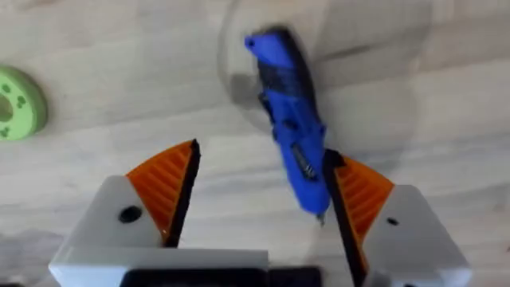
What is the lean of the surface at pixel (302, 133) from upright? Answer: about 80°
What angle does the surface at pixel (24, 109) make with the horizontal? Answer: about 3°
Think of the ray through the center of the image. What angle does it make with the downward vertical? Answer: about 25°
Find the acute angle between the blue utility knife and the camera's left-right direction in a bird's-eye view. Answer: about 71°
